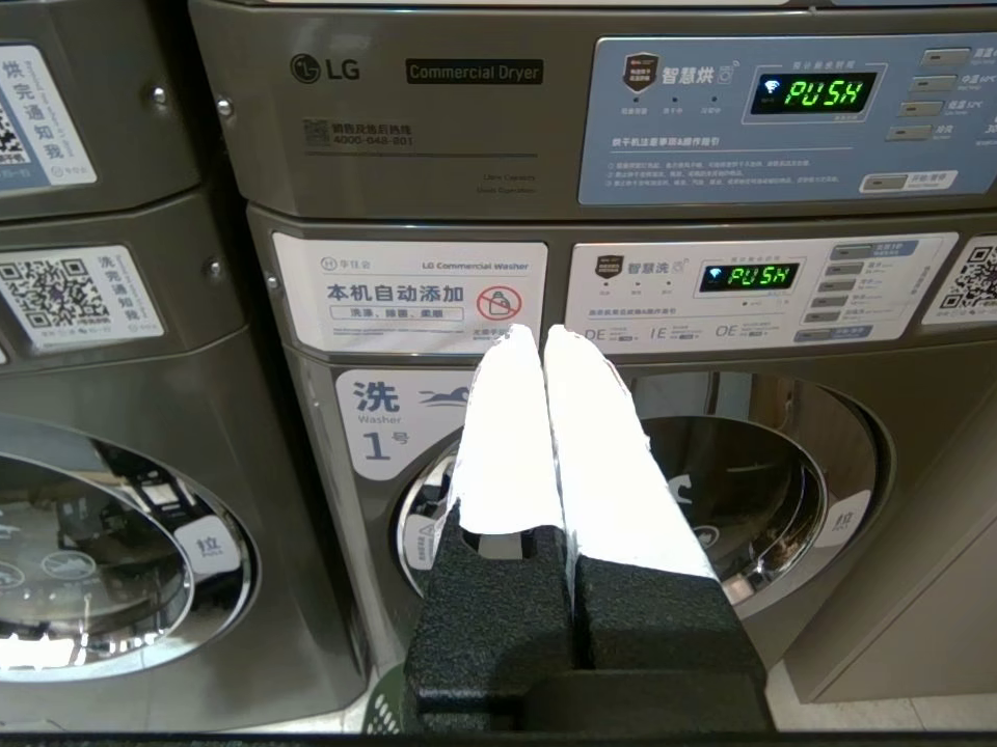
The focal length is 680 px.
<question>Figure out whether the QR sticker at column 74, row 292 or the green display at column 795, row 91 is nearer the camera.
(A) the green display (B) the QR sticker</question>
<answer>(A)</answer>
